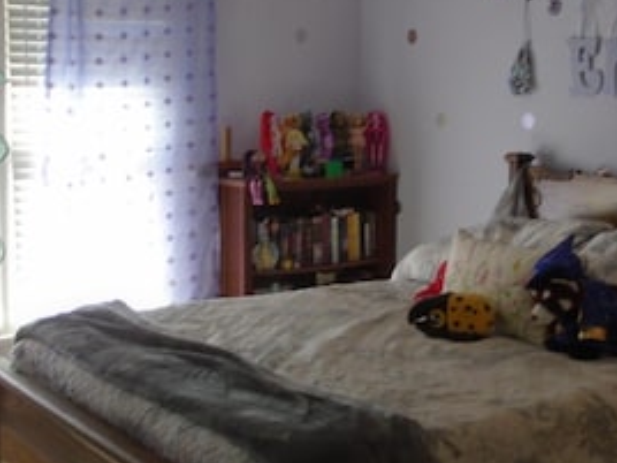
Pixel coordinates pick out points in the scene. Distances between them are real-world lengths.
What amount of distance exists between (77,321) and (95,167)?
144 cm

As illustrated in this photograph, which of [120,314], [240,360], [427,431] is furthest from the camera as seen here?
[120,314]

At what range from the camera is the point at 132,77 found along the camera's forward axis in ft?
15.6

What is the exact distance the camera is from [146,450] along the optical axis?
2.59 m

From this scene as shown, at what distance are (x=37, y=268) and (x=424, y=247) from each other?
1.60 m

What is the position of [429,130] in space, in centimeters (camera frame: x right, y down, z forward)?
(55, -46, 501)

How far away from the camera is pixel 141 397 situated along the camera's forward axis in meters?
2.72

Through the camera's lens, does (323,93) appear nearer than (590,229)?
No

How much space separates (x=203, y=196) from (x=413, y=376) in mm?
2213

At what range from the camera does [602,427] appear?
103 inches

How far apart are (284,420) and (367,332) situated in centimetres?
103

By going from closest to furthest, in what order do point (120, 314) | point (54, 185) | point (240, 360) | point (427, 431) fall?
1. point (427, 431)
2. point (240, 360)
3. point (120, 314)
4. point (54, 185)

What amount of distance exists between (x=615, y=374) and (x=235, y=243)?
236 cm

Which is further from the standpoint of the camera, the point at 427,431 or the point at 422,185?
the point at 422,185

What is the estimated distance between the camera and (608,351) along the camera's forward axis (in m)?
3.03

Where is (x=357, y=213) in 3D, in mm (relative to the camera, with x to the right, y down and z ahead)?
(235, -87, 5225)

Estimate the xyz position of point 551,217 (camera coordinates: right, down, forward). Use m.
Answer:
(0.91, -0.05, 4.11)

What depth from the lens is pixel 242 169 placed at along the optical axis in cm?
494

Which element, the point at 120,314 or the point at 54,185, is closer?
the point at 120,314

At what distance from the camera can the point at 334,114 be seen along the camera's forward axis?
17.2 ft

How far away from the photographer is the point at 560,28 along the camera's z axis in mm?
4262

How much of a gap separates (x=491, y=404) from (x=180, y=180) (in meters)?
2.55

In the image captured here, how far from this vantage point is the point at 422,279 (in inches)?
161
